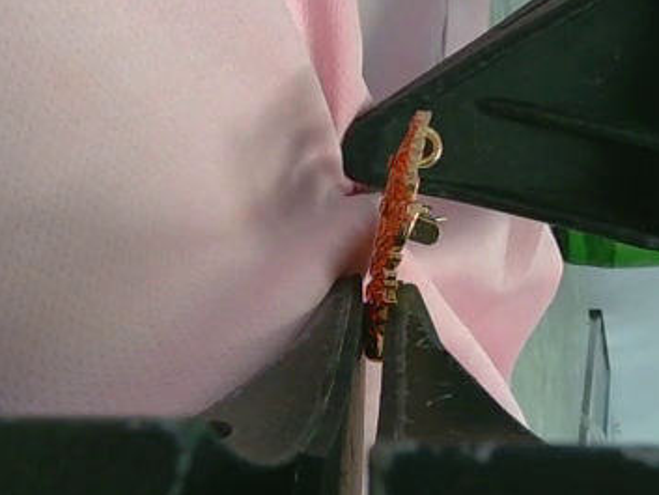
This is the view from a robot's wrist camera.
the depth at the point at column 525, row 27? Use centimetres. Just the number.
15.3
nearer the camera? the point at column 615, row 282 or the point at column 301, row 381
point at column 301, row 381
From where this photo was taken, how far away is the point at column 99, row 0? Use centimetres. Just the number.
10.4
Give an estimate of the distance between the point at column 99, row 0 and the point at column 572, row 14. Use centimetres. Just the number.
9.5
